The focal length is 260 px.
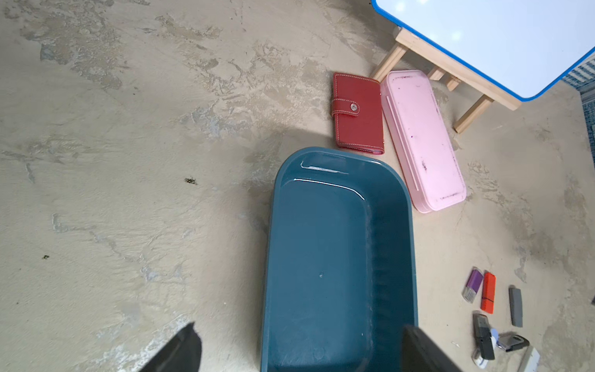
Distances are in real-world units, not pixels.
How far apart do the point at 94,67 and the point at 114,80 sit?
22 millimetres

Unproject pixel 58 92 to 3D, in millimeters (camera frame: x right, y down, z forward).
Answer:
(-231, -85, 263)

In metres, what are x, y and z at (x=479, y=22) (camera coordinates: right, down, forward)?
(0.223, -0.187, 0.317)

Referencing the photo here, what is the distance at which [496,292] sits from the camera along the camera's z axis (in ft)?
1.319

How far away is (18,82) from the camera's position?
254mm

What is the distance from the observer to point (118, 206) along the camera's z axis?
0.844ft

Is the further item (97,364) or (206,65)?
(206,65)

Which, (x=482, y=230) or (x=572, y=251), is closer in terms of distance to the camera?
(x=482, y=230)

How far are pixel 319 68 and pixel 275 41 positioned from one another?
2.76 inches

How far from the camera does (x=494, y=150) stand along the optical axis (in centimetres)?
47.7

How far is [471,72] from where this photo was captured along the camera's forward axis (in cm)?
35.0

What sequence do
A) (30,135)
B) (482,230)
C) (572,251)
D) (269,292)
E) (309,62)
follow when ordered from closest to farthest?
(269,292) < (30,135) < (309,62) < (482,230) < (572,251)

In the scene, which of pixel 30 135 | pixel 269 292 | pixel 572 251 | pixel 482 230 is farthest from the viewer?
pixel 572 251

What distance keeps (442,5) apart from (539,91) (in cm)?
19.9

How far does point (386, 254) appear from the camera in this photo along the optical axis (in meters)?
0.314

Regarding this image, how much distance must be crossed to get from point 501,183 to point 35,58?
2.183 ft

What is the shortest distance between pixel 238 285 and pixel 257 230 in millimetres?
57

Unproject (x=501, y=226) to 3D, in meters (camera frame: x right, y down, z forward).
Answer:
(0.353, 0.066, 0.439)

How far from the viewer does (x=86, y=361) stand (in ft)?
0.733

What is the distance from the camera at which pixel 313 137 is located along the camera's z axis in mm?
350

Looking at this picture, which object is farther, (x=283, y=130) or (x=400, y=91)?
(x=400, y=91)

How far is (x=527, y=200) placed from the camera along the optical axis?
47.9 cm

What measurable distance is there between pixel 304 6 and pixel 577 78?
752 mm
